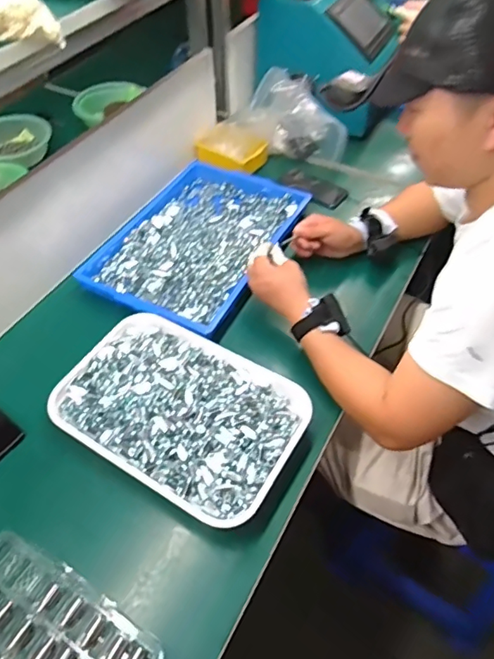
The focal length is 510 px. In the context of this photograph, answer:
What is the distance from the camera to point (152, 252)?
94.7 cm

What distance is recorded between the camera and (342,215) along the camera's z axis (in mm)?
1075

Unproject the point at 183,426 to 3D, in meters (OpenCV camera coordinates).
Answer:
(-0.088, 0.134, 0.699)

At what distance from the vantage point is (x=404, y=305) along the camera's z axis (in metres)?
1.00

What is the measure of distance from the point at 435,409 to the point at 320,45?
84.8cm

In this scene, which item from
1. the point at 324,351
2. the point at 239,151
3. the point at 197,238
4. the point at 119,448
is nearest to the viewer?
the point at 119,448

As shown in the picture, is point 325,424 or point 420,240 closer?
point 325,424

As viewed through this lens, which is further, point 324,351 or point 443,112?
point 324,351

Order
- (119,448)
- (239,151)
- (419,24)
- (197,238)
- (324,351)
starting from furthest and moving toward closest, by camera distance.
(239,151), (197,238), (324,351), (119,448), (419,24)

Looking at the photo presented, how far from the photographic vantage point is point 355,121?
3.777 ft

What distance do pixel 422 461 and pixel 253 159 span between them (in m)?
0.69

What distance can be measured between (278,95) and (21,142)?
61.9cm

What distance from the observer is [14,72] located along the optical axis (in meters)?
0.59

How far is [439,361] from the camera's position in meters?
0.63

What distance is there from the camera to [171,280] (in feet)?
2.95

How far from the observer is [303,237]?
2.978ft

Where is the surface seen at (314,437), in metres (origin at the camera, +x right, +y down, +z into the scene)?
(0.096, 0.155, 0.731)

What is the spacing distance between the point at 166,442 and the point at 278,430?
0.16m

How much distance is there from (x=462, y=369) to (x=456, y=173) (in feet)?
0.82

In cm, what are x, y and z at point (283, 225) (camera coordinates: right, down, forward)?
(7.1, -20.6, 99.5)

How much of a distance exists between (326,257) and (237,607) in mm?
609

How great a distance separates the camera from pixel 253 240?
0.96 meters
